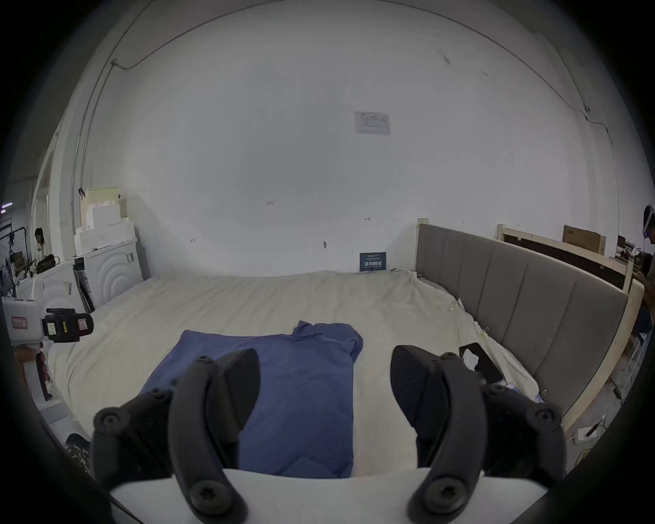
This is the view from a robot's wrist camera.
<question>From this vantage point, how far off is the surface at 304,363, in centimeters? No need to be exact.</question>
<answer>48 centimeters</answer>
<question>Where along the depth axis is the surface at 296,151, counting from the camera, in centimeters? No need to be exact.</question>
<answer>107 centimeters</answer>
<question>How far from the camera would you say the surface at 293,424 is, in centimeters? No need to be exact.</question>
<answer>31 centimeters</answer>
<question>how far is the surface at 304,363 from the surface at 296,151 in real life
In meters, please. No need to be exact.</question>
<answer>1.14 meters</answer>
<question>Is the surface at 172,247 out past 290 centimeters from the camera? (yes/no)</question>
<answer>No</answer>
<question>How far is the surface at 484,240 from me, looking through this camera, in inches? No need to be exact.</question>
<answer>21 inches</answer>
